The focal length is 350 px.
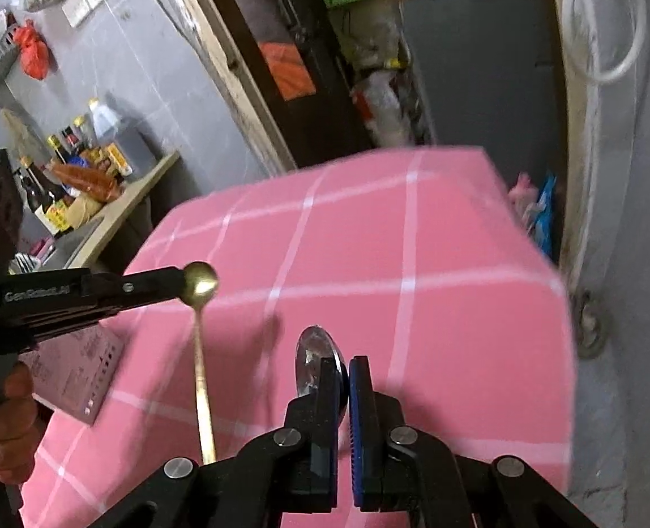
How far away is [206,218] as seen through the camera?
1.339 ft

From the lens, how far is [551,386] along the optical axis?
5.61 inches

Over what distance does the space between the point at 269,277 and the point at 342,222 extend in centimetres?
7.5

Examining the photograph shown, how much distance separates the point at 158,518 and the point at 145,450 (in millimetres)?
231

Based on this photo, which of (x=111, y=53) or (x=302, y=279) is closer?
(x=302, y=279)

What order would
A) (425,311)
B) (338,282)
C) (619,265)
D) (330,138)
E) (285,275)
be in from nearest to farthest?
1. (425,311)
2. (338,282)
3. (285,275)
4. (619,265)
5. (330,138)

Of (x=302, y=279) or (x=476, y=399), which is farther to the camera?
(x=302, y=279)

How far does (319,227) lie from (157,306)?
0.20 m

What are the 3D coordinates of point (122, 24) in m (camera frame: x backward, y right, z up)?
(-0.552, -0.464, 0.549)

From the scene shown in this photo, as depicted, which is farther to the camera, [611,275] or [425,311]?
[611,275]

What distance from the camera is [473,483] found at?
63 mm

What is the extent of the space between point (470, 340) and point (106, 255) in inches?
37.19

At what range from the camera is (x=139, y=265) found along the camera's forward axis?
424mm

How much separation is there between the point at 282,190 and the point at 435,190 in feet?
0.58

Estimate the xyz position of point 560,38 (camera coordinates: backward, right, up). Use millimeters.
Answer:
(-458, 455, 453)

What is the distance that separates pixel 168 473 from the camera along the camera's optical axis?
0.200 ft

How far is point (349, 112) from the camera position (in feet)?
4.84

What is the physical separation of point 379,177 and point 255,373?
199 millimetres

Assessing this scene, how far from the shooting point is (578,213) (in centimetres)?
69.2

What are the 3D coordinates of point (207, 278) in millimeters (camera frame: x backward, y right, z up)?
(-203, -71, -8)

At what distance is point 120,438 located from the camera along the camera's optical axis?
0.789ft

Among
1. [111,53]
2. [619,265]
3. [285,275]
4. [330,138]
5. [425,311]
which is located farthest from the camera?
[330,138]

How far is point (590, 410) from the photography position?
25.83 inches
